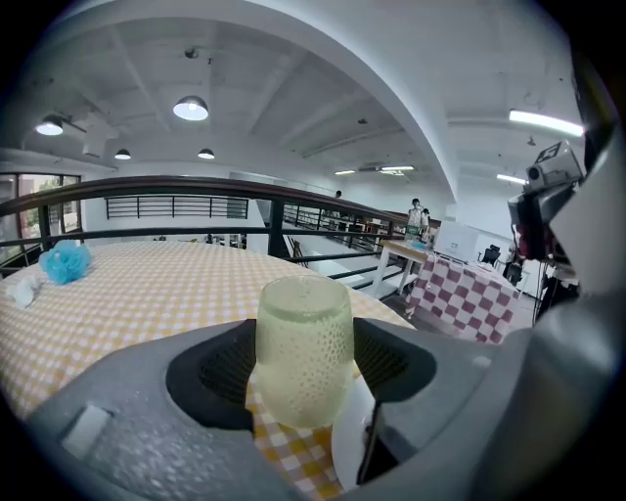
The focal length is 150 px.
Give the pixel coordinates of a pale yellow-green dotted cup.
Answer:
(304, 353)

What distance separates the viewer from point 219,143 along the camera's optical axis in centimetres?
417.5

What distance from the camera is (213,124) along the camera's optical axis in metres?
3.532

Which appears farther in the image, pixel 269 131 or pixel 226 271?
pixel 269 131

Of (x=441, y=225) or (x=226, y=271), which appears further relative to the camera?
(x=441, y=225)

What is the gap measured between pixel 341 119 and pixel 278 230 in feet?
14.141

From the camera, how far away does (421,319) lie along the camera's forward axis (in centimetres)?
132.1

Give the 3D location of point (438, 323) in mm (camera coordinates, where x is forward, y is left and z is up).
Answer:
(1236, -1465, -859)

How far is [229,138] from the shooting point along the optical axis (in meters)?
4.255

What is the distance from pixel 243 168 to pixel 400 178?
635.5 cm

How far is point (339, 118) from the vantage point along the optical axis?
321.4 cm

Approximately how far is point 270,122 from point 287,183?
277.7 centimetres

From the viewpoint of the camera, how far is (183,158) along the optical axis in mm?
3845

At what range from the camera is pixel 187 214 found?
15.481ft

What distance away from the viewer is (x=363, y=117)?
2936 mm

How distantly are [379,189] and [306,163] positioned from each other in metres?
3.505

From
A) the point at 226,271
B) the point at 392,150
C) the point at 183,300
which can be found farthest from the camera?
the point at 392,150

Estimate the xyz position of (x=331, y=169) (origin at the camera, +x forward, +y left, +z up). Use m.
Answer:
(6.708, -1.102, 3.800)
